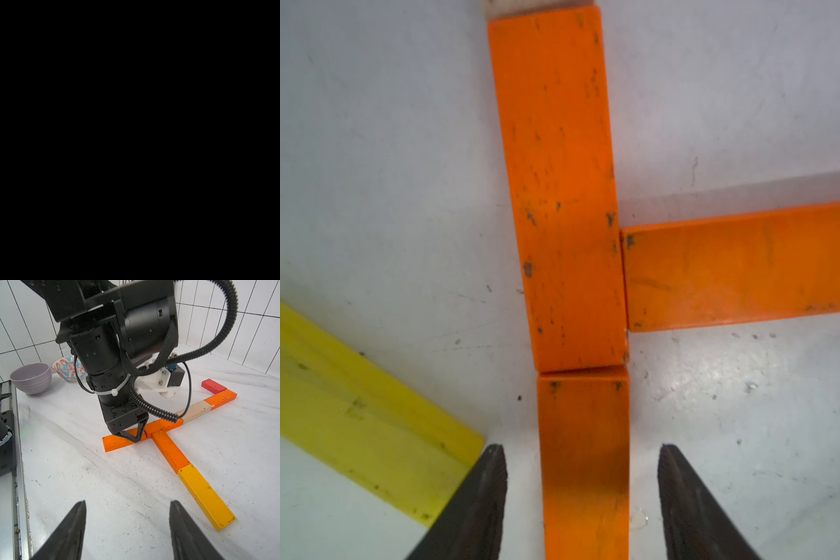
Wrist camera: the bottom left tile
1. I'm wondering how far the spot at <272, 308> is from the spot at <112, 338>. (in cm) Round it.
54 cm
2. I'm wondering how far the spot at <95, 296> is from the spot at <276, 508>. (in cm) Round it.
35 cm
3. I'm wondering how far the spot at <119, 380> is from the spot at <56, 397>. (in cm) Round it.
34 cm
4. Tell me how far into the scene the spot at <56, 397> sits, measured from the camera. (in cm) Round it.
46 cm
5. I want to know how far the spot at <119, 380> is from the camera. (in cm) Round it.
22 cm
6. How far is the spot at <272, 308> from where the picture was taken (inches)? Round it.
19 in
